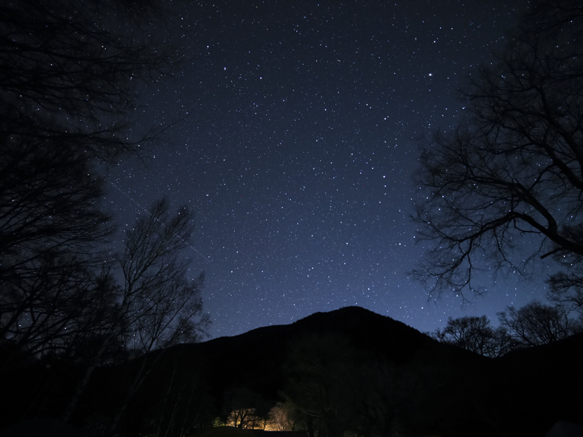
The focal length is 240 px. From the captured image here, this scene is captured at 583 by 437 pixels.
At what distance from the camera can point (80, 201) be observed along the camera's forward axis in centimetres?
423

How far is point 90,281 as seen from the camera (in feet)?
14.7

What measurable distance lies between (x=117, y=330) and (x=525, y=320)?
36.1 metres

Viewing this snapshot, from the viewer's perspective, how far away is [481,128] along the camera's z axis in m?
5.53

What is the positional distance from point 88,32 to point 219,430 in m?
19.5

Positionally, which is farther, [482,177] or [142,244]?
[142,244]

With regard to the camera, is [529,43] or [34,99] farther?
[529,43]

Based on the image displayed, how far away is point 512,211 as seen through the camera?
5291 mm

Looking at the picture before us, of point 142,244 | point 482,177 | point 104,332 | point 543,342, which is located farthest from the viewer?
point 543,342

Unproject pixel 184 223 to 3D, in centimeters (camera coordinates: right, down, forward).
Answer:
(-457, 21, 1044)

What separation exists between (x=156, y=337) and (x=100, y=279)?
6762 millimetres

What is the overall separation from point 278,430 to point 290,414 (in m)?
9.24

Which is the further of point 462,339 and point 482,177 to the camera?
point 462,339

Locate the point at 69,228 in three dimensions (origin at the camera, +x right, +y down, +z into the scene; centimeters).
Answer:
(-356, 16, 395)

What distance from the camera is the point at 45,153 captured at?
337cm

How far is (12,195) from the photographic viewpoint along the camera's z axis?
3385mm

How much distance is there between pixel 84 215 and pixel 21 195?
2.92 ft

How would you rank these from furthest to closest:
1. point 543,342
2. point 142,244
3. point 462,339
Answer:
point 462,339, point 543,342, point 142,244

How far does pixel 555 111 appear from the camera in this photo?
4896mm

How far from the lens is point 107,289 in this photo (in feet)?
16.6

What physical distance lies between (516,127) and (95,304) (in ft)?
31.3

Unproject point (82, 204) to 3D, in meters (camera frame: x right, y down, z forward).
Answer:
(-3.65, -0.25, 4.29)

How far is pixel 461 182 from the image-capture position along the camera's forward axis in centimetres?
560
